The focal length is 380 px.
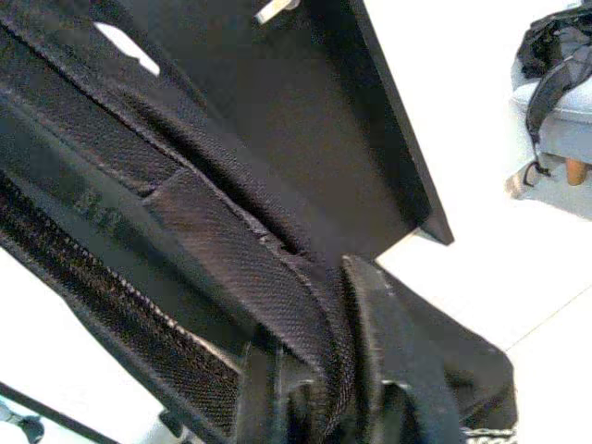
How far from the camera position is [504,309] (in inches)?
35.70

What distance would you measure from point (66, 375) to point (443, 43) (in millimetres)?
1188

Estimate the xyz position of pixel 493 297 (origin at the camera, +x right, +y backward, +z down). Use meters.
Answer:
(0.499, -0.938, 0.205)

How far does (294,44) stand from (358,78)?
6.92 inches

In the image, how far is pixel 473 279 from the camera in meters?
1.00

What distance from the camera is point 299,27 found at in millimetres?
886

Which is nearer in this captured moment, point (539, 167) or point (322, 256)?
point (322, 256)

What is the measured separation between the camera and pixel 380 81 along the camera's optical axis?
87.5 centimetres

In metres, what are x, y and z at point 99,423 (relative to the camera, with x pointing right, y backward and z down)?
(-0.505, -0.964, 0.535)

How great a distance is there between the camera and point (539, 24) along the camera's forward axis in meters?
0.89

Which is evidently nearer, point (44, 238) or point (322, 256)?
point (322, 256)

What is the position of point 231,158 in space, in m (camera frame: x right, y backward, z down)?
(-0.015, -0.086, -0.013)

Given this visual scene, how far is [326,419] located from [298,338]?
1.5 centimetres

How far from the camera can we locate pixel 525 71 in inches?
37.70

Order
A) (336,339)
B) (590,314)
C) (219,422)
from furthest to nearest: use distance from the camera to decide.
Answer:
(590,314) → (219,422) → (336,339)

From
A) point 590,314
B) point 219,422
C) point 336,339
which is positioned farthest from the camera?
point 590,314

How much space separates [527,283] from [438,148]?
0.40m

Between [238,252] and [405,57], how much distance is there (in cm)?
92.0

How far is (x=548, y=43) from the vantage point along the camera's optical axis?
0.88m

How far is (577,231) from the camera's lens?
0.95m

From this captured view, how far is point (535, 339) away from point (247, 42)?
3.079ft

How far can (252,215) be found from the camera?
90 millimetres
